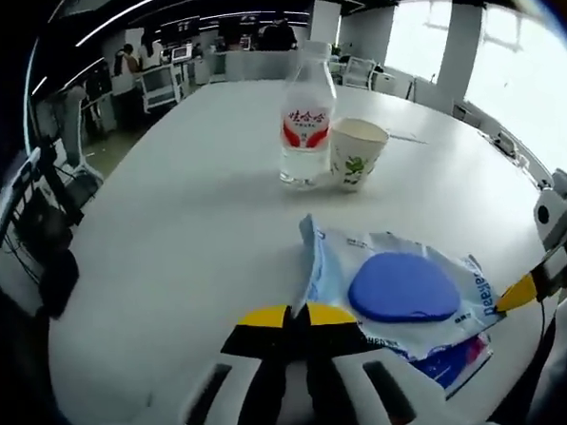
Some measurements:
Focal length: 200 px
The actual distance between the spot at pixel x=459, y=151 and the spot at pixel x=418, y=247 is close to 54 cm.
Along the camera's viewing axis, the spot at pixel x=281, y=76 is 86 cm out.
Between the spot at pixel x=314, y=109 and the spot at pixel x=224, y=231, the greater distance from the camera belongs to the spot at pixel x=224, y=231.
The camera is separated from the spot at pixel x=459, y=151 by 43 cm.
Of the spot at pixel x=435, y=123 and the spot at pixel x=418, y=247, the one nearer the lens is the spot at pixel x=418, y=247.
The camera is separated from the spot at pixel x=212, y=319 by 14 cm.
